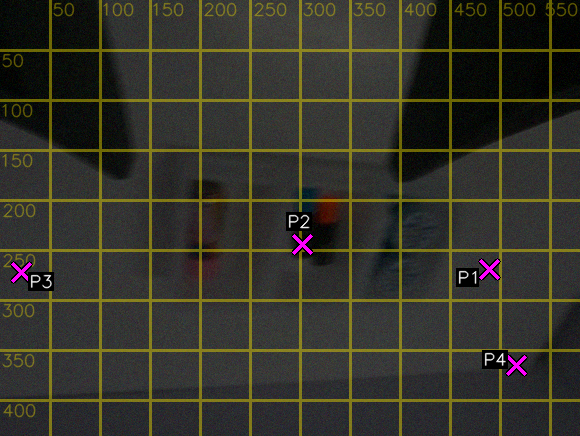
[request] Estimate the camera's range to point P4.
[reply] 95.2 cm
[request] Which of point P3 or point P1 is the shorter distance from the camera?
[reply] Point P3
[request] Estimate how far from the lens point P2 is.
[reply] 61.5 cm
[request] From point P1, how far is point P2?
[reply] 35.3 cm
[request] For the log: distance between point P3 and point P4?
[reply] 92.0 cm
